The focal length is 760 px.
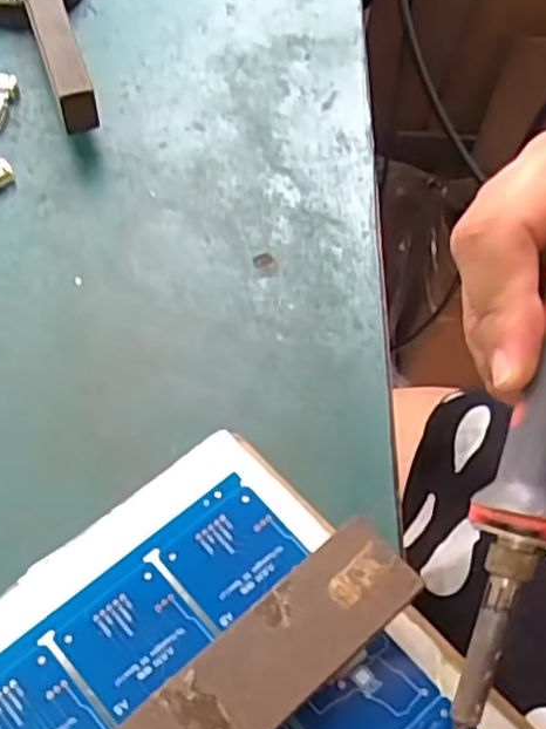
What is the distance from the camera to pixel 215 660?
0.205 meters

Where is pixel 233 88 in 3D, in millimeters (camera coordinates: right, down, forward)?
(-20, -126, 384)

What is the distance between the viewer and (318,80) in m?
0.389

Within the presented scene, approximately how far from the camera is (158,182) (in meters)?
0.352

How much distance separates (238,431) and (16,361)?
9.2 centimetres

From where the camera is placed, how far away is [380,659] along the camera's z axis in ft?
0.730

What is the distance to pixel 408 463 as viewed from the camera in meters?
0.453

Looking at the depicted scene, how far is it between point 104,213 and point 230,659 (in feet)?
0.681

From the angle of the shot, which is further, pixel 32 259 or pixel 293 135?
pixel 293 135

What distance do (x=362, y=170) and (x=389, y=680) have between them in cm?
23.0

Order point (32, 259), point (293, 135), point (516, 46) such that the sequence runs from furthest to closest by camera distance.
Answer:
point (516, 46) → point (293, 135) → point (32, 259)

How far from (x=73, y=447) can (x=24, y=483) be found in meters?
0.022

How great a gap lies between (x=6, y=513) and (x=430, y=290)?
84.8 cm

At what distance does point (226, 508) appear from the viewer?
0.247 meters

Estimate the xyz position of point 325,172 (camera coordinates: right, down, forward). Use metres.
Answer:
(0.022, -0.082, 0.361)

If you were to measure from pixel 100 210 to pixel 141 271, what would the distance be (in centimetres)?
4.1

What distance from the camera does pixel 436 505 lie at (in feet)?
1.313

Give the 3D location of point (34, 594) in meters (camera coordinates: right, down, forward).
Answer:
(-0.076, 0.074, 0.229)

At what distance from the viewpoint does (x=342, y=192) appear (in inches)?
13.98

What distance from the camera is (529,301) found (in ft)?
0.677

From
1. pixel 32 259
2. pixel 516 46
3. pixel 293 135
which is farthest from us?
pixel 516 46
